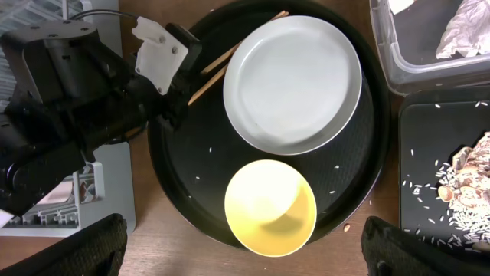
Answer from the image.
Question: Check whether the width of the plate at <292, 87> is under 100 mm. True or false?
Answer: false

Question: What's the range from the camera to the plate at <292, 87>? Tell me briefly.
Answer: From the lens, the plate at <292, 87> is about 349 mm away.

